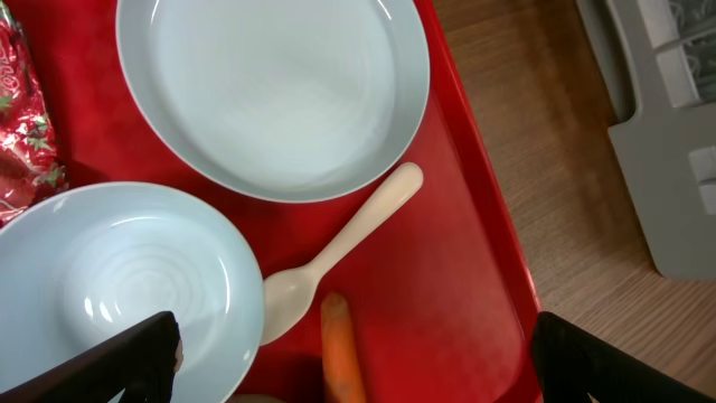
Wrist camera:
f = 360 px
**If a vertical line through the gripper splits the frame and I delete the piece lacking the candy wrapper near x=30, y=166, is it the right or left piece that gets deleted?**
Right.

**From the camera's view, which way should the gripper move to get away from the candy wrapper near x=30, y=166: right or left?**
Right.

